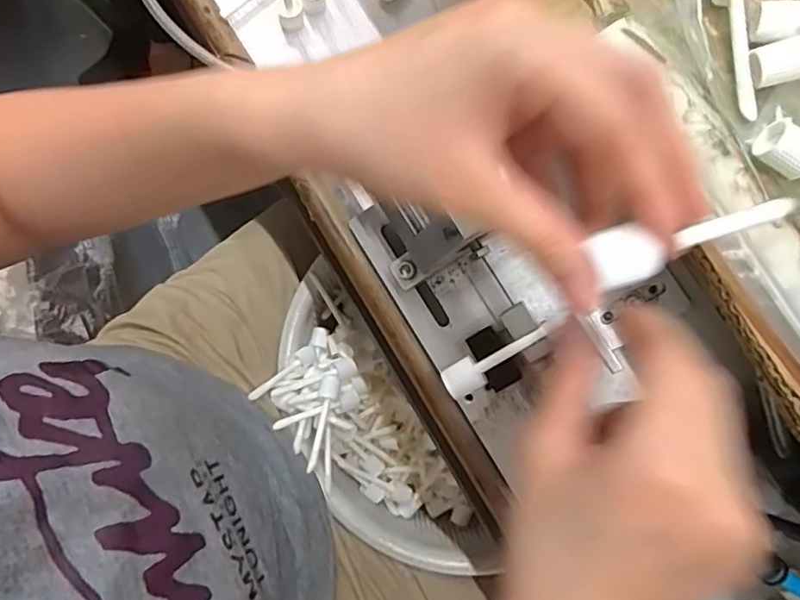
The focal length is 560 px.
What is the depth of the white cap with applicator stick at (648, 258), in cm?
18.5
